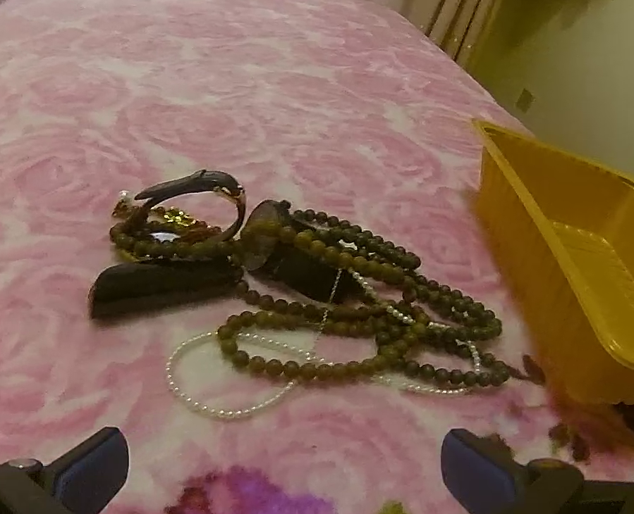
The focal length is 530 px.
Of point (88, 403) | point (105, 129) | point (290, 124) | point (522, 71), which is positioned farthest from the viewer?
point (522, 71)

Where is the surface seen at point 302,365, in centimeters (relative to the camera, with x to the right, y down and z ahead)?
(-0.6, 5.0, 24.1)

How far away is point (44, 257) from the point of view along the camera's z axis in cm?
25.4

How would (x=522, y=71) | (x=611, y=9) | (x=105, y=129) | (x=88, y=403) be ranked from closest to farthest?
(x=88, y=403) → (x=105, y=129) → (x=611, y=9) → (x=522, y=71)

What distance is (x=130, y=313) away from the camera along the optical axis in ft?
0.793

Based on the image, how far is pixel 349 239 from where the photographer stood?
0.982 feet

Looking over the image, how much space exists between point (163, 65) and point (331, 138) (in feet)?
0.725

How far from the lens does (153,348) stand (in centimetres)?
22.9

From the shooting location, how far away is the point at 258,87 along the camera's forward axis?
1.828 ft

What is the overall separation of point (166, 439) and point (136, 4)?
2.622 feet

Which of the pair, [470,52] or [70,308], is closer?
[70,308]

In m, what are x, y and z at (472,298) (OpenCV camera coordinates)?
(0.104, 0.026, 0.339)

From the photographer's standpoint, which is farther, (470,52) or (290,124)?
(470,52)

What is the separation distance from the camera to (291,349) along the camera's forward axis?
0.254m

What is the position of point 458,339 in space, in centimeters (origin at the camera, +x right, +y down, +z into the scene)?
(8.0, 4.5, 28.6)

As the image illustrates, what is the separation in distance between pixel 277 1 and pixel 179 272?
92.8 centimetres

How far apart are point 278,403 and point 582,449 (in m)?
0.174

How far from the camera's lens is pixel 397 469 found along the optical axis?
215mm

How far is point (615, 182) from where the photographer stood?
43.4cm

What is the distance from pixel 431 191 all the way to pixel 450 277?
0.119m

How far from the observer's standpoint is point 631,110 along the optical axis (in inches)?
57.51

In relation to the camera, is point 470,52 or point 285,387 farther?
point 470,52
